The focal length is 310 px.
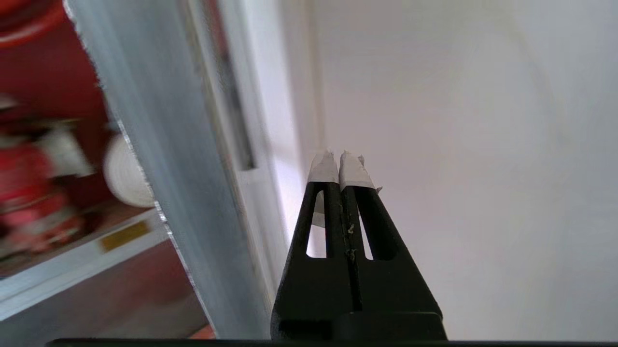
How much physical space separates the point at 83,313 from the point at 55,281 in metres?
0.102

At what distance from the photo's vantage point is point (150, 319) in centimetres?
74.2

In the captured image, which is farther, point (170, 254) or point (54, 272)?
point (170, 254)

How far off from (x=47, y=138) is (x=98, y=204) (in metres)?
0.200

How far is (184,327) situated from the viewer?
2.682 ft

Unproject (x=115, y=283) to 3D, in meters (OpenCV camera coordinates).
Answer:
(-0.418, 0.232, 0.656)

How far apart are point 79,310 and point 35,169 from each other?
29.8cm

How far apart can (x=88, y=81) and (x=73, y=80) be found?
2.4cm

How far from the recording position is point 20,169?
20.95 inches

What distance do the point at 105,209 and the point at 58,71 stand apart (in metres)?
0.292

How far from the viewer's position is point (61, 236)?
60.0 centimetres

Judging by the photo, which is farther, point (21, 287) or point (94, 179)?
point (94, 179)

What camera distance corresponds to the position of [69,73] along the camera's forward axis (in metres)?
0.609

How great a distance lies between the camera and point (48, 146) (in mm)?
543

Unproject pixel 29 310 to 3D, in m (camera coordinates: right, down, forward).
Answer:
(-0.525, 0.253, 0.571)

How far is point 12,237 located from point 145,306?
11.62 inches

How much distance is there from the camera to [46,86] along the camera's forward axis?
59.6cm

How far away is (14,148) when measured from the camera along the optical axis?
0.527 metres

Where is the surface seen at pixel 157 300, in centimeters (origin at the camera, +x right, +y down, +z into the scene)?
(-36.9, 30.0, 73.6)

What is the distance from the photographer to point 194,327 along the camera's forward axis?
0.839m
